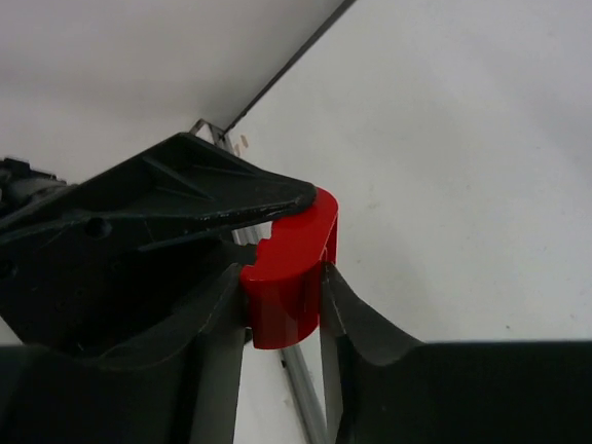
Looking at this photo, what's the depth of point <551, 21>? roughly 38.2 centimetres
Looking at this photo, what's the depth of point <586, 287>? roughly 31.6 centimetres
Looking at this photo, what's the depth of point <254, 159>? roughly 62.0 centimetres
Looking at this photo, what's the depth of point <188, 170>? roughly 19.0 centimetres
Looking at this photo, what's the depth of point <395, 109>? roughly 47.4 centimetres
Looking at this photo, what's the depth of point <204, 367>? roughly 7.6 centimetres
